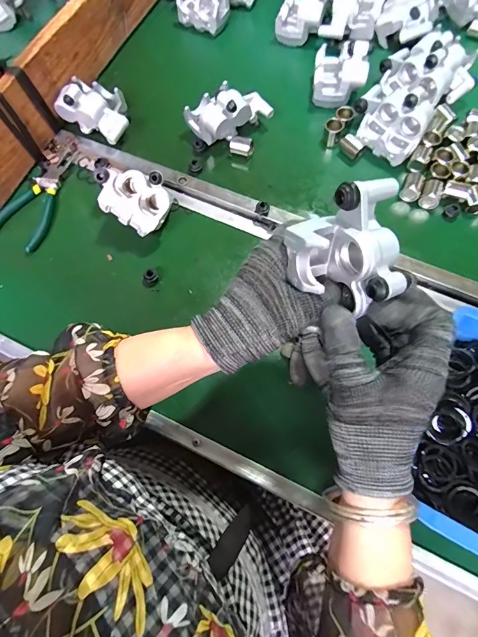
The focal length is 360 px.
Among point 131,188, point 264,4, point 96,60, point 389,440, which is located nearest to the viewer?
point 389,440

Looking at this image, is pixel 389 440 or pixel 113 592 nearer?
pixel 113 592

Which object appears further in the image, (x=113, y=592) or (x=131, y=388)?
(x=131, y=388)

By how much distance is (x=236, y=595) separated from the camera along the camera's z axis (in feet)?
1.086

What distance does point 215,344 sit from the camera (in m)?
0.250

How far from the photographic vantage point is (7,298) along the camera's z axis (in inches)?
17.56

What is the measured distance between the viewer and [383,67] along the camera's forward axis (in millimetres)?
495

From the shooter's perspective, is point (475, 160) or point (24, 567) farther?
point (475, 160)

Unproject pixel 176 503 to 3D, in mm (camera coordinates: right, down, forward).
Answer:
(-63, 187, 360)

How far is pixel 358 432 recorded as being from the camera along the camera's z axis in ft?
0.744

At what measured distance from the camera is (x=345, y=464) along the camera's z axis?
9.18 inches

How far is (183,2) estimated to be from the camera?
22.46 inches

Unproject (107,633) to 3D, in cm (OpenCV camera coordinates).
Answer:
(-6.5, 15.6, 17.8)

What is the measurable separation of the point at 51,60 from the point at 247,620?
26.70 inches

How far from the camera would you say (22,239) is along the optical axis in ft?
1.516

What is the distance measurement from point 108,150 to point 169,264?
196mm

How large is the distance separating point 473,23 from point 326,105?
0.880ft

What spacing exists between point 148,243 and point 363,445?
1.163 ft

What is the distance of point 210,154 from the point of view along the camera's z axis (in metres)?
0.515

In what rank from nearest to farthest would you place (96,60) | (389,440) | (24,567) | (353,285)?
(24,567)
(389,440)
(353,285)
(96,60)

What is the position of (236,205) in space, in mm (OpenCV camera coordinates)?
(-4, -148, 472)

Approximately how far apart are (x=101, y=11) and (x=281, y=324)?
1.849 feet

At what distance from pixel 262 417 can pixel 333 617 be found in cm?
19.8
